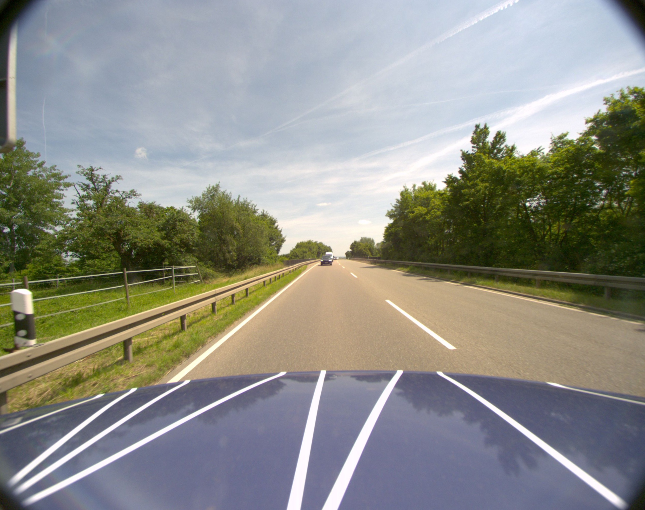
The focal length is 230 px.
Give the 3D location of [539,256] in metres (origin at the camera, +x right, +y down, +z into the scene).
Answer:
(11.47, -0.07, 12.02)

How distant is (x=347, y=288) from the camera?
1126cm

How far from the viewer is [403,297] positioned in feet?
27.5

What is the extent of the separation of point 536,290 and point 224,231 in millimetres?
24459

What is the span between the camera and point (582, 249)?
10.7m

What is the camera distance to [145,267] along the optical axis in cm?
1729

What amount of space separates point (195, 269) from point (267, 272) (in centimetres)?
544

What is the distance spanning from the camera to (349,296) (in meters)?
8.99

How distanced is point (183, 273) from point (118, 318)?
902cm

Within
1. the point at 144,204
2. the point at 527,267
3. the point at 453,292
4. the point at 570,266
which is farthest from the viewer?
the point at 144,204

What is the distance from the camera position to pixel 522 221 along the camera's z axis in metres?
12.4

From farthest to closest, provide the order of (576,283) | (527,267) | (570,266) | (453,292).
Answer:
1. (527,267)
2. (570,266)
3. (453,292)
4. (576,283)

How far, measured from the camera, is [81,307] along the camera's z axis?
1001cm

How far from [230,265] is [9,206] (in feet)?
66.3

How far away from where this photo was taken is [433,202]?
22588 mm

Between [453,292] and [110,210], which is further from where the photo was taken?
[110,210]

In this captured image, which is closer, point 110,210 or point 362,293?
point 362,293

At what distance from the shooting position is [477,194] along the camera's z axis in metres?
14.5

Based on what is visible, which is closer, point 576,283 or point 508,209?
point 576,283

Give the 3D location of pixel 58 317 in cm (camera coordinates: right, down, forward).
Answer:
(-944, 214, 805)

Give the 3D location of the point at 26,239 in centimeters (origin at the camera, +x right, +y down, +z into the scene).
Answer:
(-2895, -173, 2208)

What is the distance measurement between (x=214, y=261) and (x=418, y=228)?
21.2 meters

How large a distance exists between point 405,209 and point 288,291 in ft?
67.0
